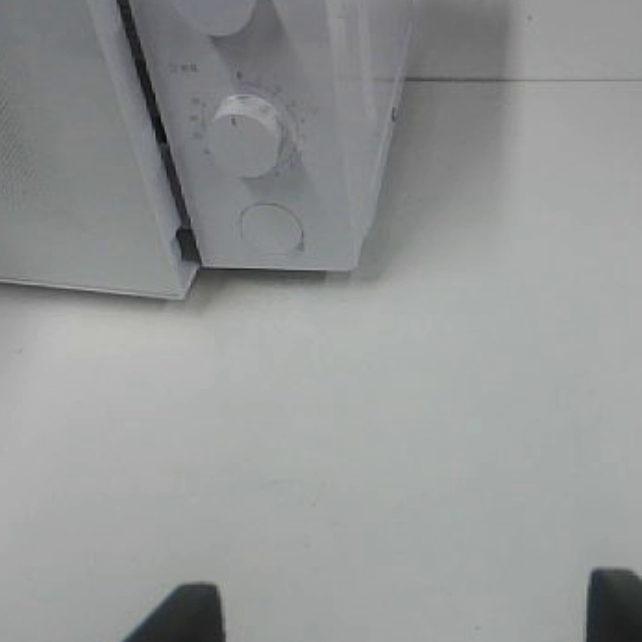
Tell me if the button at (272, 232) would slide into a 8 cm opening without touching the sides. Yes.
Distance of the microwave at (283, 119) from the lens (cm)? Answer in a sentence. From where the picture was taken, the microwave at (283, 119) is about 44.7 cm away.
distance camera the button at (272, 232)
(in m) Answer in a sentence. The button at (272, 232) is at a depth of 0.499 m.
